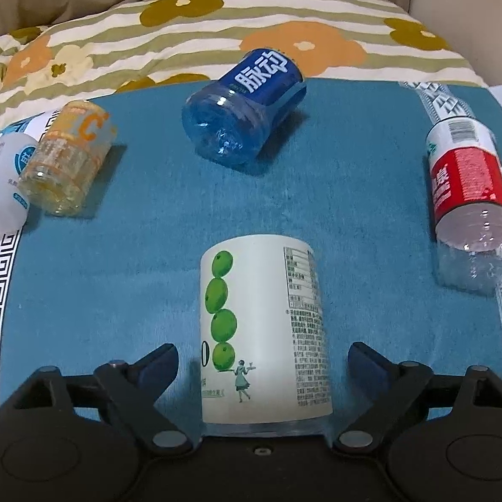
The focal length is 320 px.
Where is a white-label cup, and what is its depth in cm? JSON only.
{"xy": [263, 339], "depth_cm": 12.1}
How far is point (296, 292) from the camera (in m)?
0.132
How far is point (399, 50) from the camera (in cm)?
58.2
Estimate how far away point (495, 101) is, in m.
0.284
